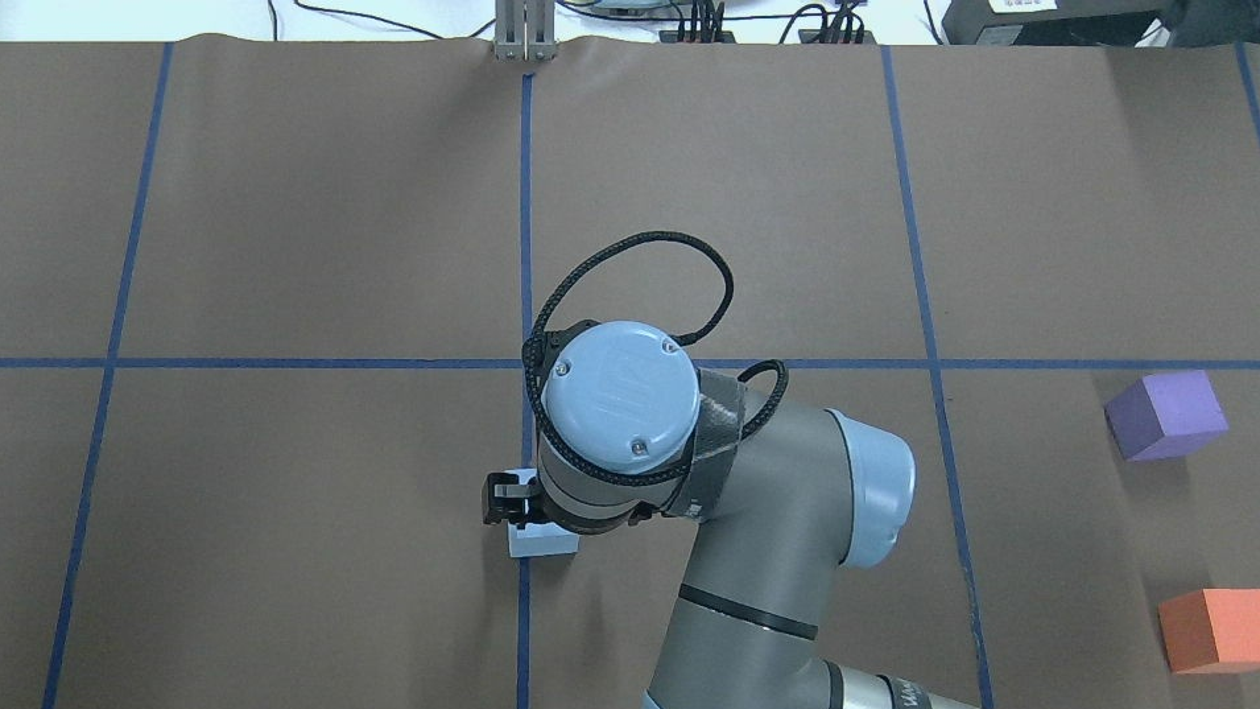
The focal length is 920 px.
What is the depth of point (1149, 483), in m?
0.86
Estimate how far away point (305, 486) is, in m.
0.85
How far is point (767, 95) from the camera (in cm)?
102.5
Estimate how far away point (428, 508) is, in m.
0.85
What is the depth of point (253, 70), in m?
1.03
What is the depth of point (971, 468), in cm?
86.2
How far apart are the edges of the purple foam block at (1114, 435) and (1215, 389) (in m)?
0.09
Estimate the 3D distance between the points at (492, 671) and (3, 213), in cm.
69.1
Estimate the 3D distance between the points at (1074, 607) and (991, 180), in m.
0.46
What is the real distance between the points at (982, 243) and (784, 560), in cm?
65.5
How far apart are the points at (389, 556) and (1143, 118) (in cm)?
94.7
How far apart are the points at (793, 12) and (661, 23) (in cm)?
16.8
